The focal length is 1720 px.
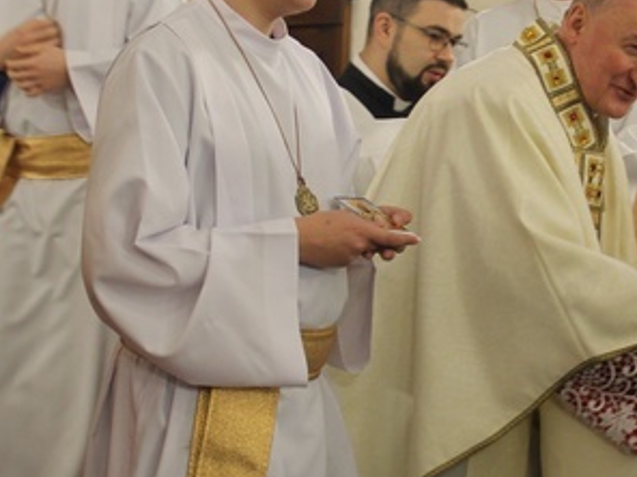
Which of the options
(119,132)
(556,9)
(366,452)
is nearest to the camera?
(119,132)

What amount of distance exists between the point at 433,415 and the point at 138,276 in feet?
2.70

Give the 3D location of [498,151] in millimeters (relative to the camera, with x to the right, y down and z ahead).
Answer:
(379, -184, 3622)

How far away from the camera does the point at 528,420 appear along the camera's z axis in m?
3.69

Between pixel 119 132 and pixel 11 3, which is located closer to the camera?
pixel 119 132

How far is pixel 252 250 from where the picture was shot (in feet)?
10.0

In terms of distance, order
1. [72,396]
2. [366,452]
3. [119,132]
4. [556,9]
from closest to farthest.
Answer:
1. [119,132]
2. [366,452]
3. [72,396]
4. [556,9]

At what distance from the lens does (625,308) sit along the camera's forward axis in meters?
3.43

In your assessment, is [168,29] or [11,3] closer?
[168,29]

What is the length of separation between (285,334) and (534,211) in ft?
2.43

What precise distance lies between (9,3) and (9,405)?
46.1 inches

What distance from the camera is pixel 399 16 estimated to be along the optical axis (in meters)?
5.34

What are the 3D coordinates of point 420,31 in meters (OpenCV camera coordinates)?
(0.32, -0.64, 5.31)

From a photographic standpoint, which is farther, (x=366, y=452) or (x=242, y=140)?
(x=366, y=452)

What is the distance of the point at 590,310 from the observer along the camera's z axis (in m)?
3.46

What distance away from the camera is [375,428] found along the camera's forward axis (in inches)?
147

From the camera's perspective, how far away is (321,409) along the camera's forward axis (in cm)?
330

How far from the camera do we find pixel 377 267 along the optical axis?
386cm

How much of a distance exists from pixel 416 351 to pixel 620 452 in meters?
0.48

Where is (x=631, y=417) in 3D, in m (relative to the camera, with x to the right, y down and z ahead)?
(0.64, 0.37, 3.48)

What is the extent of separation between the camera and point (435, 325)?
3612 mm

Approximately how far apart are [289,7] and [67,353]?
5.80ft

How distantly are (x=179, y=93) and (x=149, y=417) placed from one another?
0.59m
